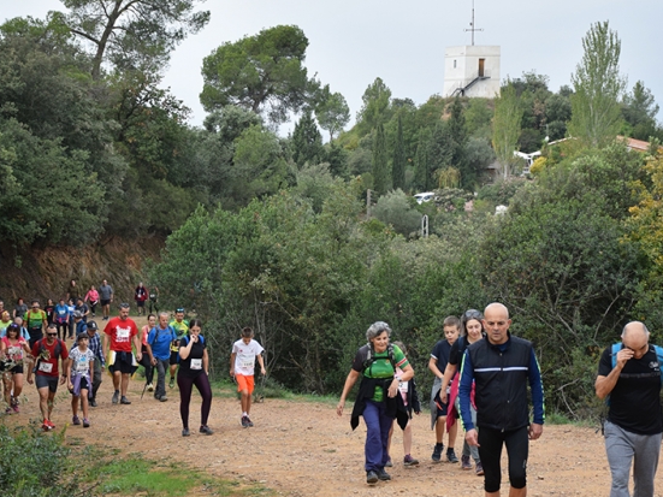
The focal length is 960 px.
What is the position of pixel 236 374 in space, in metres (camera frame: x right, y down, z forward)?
(-1.55, 2.06, 15.54)

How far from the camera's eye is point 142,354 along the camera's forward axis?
780 inches

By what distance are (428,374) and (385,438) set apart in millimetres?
11544

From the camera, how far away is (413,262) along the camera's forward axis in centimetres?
2628

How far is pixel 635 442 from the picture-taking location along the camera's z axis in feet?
24.2

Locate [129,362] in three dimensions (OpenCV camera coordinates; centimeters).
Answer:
(-407, 230, 1916)

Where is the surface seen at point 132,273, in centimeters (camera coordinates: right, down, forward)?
(-1030, 131, 4939)

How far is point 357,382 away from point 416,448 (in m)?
9.85

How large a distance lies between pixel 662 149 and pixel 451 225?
13836mm

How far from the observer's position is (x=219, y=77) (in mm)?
79728

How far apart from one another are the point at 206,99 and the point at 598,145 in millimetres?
31715

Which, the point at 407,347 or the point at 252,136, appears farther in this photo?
the point at 252,136

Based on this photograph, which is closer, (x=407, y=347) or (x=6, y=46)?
(x=407, y=347)

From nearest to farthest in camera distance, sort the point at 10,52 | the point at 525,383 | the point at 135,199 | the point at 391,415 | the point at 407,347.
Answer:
the point at 525,383 < the point at 391,415 < the point at 407,347 < the point at 10,52 < the point at 135,199

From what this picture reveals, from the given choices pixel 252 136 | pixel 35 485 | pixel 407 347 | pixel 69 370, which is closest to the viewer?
pixel 35 485

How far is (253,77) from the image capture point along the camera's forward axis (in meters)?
78.7

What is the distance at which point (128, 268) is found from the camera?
49.6 m

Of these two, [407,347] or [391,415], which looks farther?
[407,347]

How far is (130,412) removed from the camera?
18.0 m

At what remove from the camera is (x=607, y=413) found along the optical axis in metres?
7.71

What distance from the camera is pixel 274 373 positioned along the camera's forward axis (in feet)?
87.5

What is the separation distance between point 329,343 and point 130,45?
36.5m

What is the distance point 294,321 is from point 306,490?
1514 cm
